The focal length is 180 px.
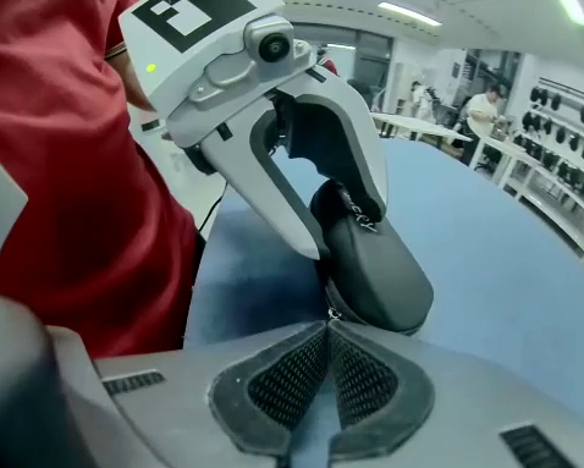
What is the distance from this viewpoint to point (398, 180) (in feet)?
1.03

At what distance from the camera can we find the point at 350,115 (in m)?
0.10

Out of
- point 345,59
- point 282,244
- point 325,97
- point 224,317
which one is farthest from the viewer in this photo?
point 345,59

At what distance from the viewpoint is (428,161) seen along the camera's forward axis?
1.270 feet

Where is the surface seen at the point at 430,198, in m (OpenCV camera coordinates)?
(0.239, -0.063, 0.260)

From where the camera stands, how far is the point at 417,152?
0.44m

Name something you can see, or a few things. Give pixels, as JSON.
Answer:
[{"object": "black glasses case", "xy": [374, 266]}]

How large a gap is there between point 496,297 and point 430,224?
0.430 feet

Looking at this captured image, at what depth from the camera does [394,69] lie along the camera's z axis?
130.86 inches

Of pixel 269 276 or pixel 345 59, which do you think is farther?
pixel 345 59

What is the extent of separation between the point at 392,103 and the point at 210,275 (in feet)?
19.07

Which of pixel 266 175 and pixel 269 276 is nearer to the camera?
pixel 266 175

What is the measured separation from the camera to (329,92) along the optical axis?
103mm

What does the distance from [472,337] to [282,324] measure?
0.565ft

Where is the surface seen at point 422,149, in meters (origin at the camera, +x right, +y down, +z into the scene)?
(0.403, -0.274, 0.459)

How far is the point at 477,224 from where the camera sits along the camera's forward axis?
7.97 inches

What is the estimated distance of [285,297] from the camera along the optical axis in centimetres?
16.3

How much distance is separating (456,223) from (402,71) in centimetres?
555.9
